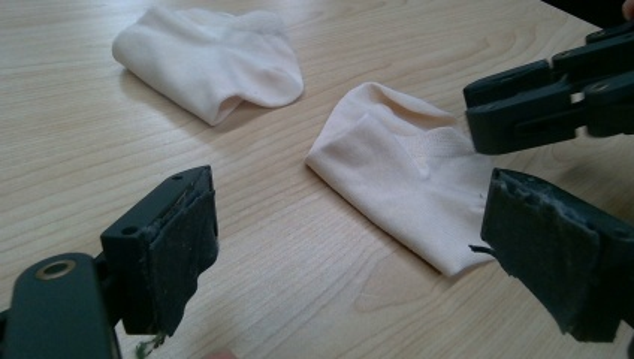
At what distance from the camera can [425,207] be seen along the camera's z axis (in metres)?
0.16

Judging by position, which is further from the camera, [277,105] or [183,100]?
[277,105]

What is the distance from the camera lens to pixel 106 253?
0.06m

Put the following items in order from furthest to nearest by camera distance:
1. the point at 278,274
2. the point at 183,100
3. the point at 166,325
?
the point at 183,100 > the point at 278,274 > the point at 166,325

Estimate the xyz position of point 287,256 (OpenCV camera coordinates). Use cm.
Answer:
(-1.2, 3.2, 13.7)

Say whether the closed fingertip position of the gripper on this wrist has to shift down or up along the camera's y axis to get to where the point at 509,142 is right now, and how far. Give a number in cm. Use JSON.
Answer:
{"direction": "up", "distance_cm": 2.3}

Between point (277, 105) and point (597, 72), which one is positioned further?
point (277, 105)

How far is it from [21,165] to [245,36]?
0.14 m

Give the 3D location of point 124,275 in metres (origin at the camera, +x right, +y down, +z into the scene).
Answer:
(-0.038, 0.019, 0.063)

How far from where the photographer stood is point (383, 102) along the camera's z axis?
0.666 ft

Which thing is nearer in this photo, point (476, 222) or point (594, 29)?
point (476, 222)

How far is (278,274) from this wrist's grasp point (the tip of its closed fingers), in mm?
43

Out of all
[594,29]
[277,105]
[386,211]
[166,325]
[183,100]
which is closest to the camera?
[166,325]

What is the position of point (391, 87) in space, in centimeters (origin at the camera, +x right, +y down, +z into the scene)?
(5.3, -6.7, 23.4)

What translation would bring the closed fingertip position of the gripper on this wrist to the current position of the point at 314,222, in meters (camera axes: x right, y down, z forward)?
(-0.011, 0.012, 0.036)

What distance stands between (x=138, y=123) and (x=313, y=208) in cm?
10.5

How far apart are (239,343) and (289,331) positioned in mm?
18

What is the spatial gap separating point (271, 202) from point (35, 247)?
0.302ft

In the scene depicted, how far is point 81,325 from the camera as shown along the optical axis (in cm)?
4.9

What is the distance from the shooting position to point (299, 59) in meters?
0.24

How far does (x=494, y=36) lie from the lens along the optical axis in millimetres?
329

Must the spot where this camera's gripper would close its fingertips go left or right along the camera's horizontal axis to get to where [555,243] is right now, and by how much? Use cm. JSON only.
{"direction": "right", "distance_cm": 4.2}

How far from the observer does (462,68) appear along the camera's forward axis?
0.895 feet

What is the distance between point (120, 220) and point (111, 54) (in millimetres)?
190

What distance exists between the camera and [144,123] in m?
0.17

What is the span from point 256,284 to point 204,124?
0.10 m

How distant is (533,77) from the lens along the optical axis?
15.7 cm
